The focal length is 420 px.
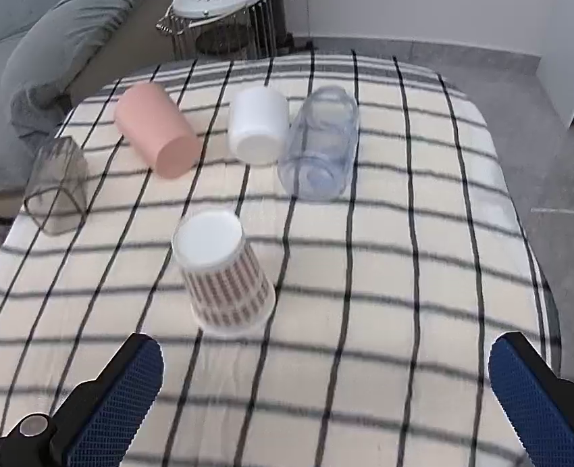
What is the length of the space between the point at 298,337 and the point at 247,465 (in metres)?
0.112

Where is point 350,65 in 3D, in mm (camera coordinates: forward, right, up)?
(553, 89, 240)

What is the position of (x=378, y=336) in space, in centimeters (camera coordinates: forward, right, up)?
(32.3, 7.3, -8.4)

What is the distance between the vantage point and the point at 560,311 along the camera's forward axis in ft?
2.611

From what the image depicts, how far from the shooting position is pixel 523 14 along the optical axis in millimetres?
1171

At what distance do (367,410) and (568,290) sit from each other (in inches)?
32.10

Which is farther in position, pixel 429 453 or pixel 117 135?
pixel 117 135

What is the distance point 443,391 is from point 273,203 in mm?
242

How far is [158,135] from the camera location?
41.4 centimetres

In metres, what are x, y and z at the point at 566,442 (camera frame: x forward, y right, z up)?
(0.060, 0.054, -0.042)

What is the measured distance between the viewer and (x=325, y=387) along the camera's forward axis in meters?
0.302

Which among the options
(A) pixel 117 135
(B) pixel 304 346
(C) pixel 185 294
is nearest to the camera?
(B) pixel 304 346

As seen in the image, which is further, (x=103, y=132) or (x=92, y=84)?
(x=92, y=84)

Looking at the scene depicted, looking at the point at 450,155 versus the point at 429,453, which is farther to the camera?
the point at 450,155

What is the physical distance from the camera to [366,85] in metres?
0.523

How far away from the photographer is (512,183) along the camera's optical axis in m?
1.032

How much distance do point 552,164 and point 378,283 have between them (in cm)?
105.2

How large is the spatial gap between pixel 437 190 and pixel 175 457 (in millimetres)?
350

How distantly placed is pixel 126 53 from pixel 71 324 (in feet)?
1.793

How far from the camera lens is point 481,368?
294 mm

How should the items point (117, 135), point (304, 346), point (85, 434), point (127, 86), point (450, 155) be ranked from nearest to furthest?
point (85, 434), point (304, 346), point (450, 155), point (117, 135), point (127, 86)

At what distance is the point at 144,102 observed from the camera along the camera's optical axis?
0.433 meters

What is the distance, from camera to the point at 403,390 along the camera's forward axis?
29.3 cm
